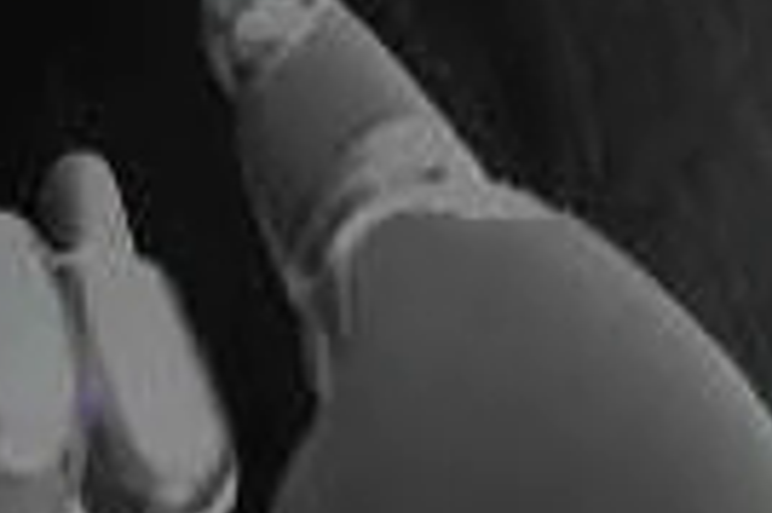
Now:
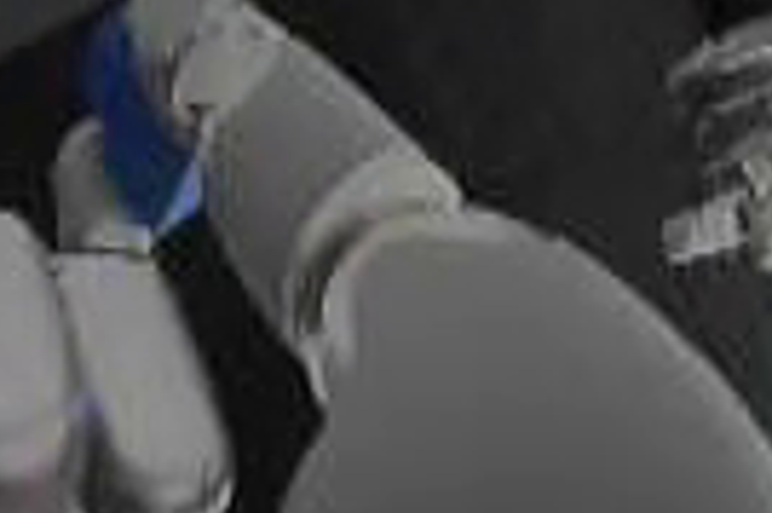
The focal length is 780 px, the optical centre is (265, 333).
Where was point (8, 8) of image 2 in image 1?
out of view
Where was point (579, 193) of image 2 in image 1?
[695, 238]
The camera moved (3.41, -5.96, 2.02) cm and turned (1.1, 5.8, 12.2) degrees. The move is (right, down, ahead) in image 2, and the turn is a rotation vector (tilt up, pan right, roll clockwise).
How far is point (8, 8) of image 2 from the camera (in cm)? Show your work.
Same point in image 1: out of view, so can't triangulate
Depth by eye ≈ 28.4 cm
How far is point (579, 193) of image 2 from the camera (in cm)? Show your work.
Same point in image 1: (695, 238)
Lens distortion: too large to triangulate
Depth by eye ≈ 137.6 cm
